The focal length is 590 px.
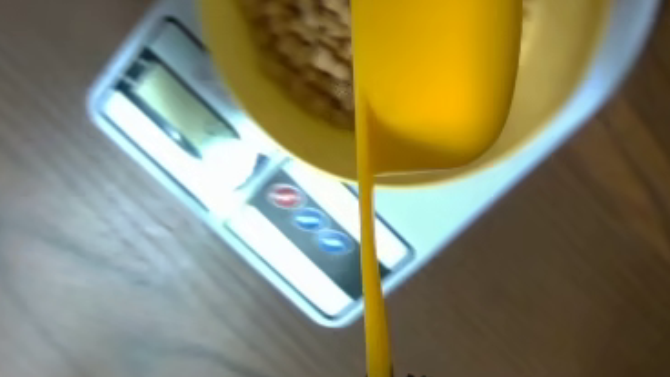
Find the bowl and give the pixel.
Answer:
(587,15)

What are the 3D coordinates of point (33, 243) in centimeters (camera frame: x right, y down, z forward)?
(-14.8, 2.7, 29.8)

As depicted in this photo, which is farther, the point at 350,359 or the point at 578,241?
the point at 350,359

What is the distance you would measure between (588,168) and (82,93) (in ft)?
0.75

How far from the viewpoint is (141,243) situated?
0.29 m

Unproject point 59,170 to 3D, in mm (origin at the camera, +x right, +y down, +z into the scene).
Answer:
(-129, -8, 287)

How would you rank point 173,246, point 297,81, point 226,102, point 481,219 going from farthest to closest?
1. point 173,246
2. point 481,219
3. point 226,102
4. point 297,81

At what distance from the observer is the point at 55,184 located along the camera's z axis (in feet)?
0.95

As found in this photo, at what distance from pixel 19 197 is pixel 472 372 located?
0.782 feet

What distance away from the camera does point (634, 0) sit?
0.674 feet

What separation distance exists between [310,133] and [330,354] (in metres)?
0.14

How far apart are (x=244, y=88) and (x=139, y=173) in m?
0.11

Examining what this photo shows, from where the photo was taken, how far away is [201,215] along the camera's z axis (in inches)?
10.59

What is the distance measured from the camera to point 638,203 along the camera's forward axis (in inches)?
10.25

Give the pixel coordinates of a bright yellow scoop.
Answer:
[432, 33]

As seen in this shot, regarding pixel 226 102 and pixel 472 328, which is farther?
pixel 472 328

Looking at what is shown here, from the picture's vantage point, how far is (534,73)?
0.19 meters

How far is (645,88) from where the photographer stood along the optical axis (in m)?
0.25

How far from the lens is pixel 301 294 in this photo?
273 mm
